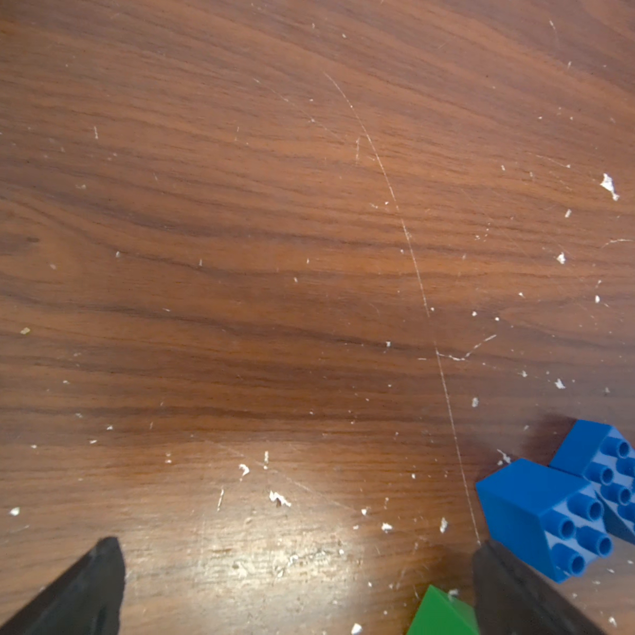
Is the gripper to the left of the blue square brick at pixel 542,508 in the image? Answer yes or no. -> Yes
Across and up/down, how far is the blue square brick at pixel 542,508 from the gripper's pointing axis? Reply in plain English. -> The alignment correction needed for the blue square brick at pixel 542,508 in the gripper's own frame is 0.108 m right and 0.046 m down.
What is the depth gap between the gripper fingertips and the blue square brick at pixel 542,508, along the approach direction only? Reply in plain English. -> In the pointing direction, the distance still to close between the jaws and the blue square brick at pixel 542,508 is 0.043 m.
